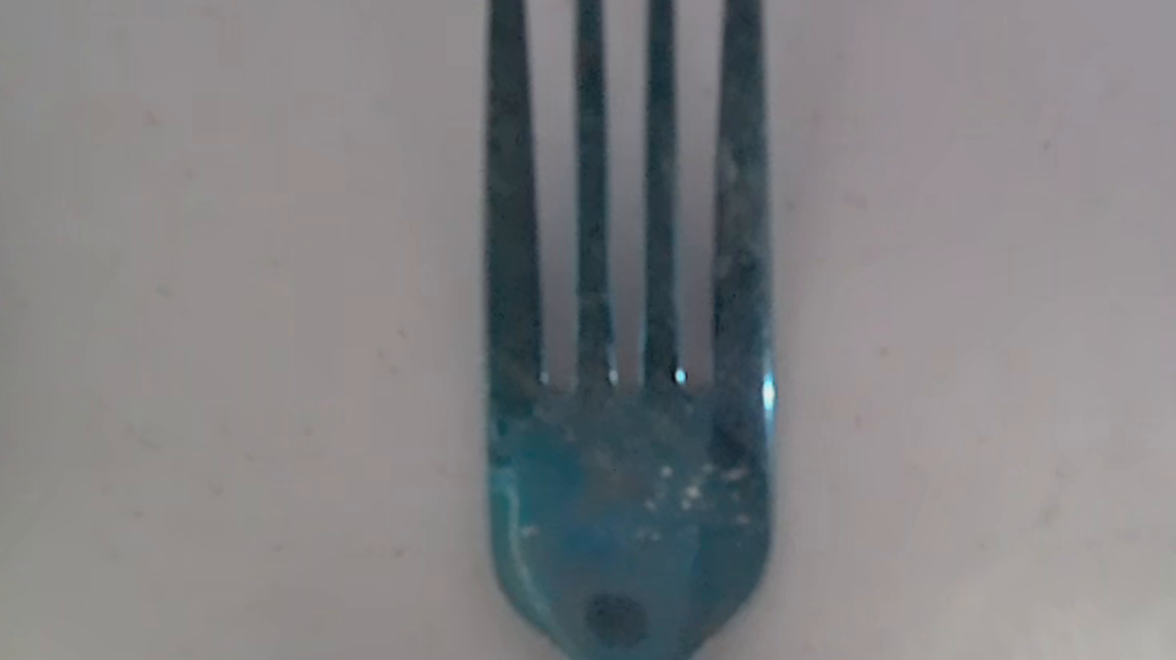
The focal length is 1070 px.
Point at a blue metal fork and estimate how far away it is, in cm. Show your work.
Location: (627, 468)
Edges: (489, 418), (772, 414)
Span in pixels = √((772 − 489)² + (418 − 414)²) = 283 px
Physical span ≈ 2.2 cm
Depth = focal length × physical span / span in pixels = 1070 × 2.2 / 283 = 8.3 cm
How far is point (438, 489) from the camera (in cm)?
8.7
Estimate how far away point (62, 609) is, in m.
0.088
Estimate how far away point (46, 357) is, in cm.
8.6
